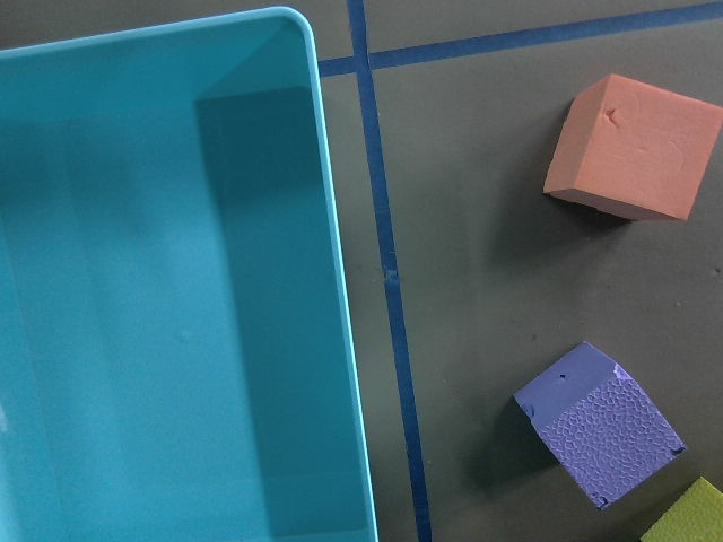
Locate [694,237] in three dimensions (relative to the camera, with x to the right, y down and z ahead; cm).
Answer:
(21.2, -2.3, 33.4)

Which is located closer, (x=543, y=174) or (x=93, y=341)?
(x=543, y=174)

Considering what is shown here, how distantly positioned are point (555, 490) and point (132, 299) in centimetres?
31.5

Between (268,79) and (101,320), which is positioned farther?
(101,320)

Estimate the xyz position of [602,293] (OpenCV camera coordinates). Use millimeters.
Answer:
(156, 12, 341)

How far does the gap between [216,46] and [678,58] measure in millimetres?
274

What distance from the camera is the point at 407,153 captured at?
33.5 cm

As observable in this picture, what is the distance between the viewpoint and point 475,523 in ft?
1.198

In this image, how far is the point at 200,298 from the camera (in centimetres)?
35.1

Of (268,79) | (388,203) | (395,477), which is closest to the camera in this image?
(268,79)

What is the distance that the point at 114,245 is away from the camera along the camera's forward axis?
0.348m

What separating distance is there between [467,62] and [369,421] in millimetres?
242

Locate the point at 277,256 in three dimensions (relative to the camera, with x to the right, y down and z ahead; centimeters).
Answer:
(-5.6, -1.1, 34.6)

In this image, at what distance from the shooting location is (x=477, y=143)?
13.09 inches

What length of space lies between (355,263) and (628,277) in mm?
177

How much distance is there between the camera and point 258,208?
1.122 feet

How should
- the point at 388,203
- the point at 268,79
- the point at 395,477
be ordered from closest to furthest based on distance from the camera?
the point at 268,79, the point at 388,203, the point at 395,477

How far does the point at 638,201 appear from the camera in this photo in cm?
27.6

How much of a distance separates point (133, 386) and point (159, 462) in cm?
5.7

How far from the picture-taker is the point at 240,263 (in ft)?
1.138

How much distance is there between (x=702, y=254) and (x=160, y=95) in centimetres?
35.3

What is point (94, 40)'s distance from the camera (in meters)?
0.234

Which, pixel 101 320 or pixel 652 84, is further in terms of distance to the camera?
pixel 101 320
